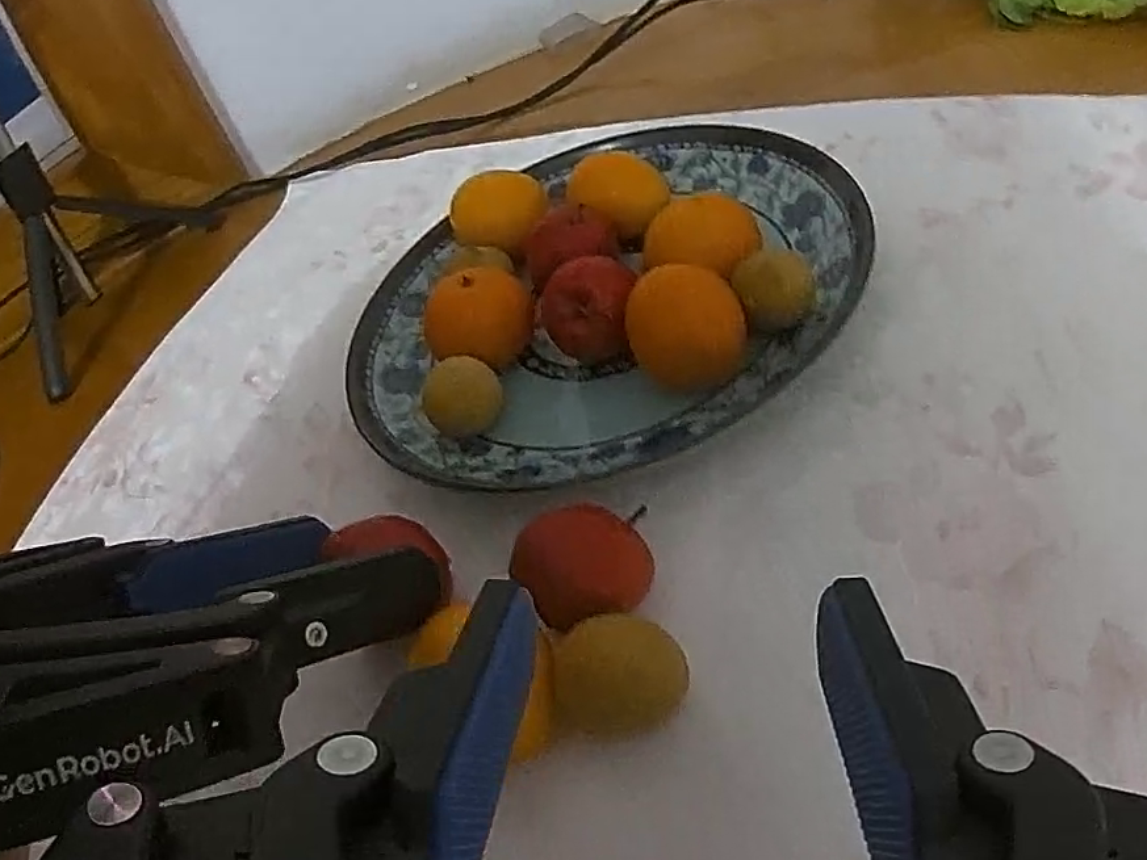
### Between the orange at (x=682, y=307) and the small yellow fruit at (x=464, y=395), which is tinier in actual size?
The small yellow fruit.

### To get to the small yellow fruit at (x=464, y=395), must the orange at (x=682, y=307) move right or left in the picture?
Left.

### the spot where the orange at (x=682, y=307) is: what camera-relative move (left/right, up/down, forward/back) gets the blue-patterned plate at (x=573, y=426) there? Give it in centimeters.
Right 3.1 centimeters / up 3.1 centimeters / back 1.8 centimeters.

